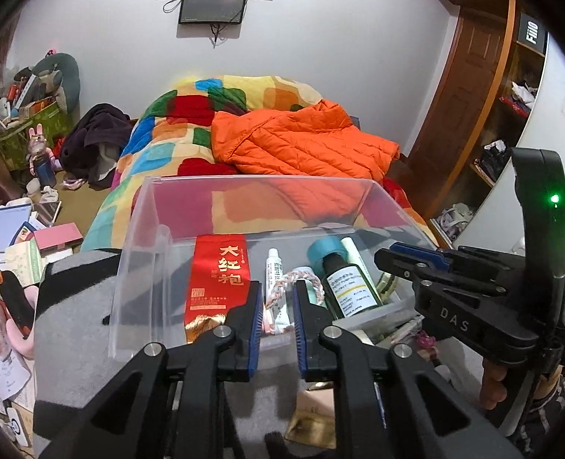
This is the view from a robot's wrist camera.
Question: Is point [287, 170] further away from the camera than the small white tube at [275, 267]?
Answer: yep

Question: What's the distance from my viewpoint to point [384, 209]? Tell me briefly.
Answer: It's about 25.0 centimetres away.

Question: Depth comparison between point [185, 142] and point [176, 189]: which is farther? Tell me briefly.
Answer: Point [185, 142], I'd say.

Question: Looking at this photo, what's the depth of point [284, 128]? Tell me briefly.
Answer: Roughly 52.7 centimetres.

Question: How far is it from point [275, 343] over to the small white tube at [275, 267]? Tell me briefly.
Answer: I get 10.9 centimetres.

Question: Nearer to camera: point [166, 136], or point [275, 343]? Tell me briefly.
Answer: That's point [275, 343].

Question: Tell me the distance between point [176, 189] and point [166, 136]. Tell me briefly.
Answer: Looks like 48.0 centimetres.

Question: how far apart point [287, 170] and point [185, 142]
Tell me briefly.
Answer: roughly 30.3 centimetres

